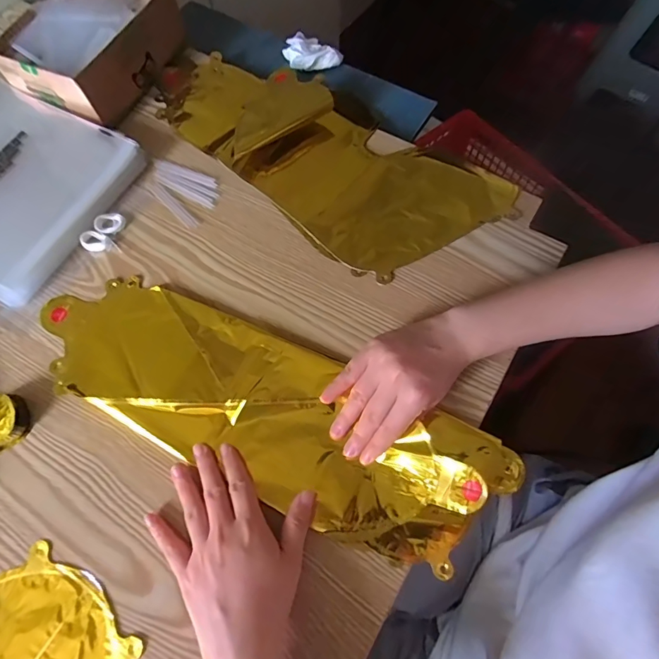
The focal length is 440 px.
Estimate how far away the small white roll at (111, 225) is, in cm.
45.9
